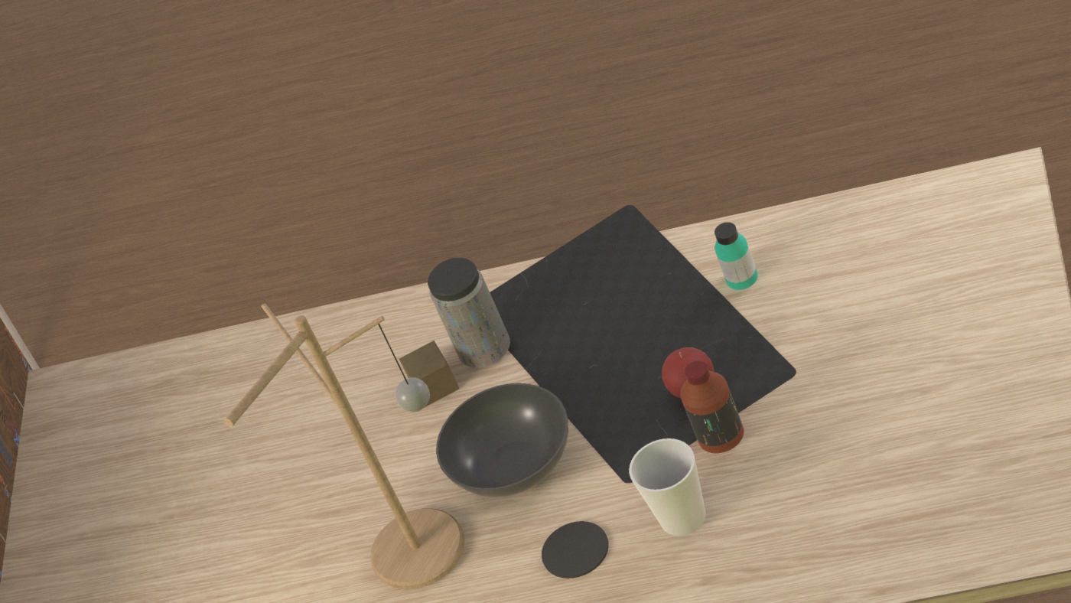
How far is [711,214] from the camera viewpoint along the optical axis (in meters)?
5.18

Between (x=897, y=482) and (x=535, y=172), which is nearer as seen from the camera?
(x=897, y=482)

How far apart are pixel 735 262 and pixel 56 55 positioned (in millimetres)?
2317

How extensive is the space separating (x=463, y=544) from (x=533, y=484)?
12.1 centimetres

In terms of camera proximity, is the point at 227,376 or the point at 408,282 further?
the point at 408,282

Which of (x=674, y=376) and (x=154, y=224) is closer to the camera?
(x=674, y=376)

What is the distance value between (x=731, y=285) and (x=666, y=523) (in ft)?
1.39

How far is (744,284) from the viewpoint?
412.3cm

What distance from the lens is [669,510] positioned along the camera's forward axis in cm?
382.1

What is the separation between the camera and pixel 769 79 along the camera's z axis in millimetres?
5370

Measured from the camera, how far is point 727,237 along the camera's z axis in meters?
4.07

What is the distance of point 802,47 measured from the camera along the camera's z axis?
5402mm

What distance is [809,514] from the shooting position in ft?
12.57

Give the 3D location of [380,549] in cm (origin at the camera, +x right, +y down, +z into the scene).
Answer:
(-20.2, 32.4, 398.2)

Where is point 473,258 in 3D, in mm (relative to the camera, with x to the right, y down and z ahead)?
(-107, -75, 5281)

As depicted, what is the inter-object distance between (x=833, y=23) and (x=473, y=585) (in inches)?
72.47

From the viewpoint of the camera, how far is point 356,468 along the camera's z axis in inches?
161.92
